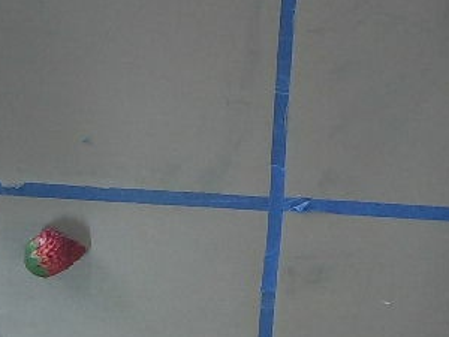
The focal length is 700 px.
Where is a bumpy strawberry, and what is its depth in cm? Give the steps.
Position in the image: (53, 252)
Edges: (29, 270), (68, 238)
Span in pixels = √((68 − 29)² + (270 − 238)²) = 50 px
Physical span ≈ 3.2 cm
Distance from the camera = focal length × physical span ÷ span in pixels = 700 × 3.2 ÷ 50 = 44.8 cm
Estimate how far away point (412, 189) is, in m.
0.482
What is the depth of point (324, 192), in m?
0.481
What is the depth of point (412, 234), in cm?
48.6
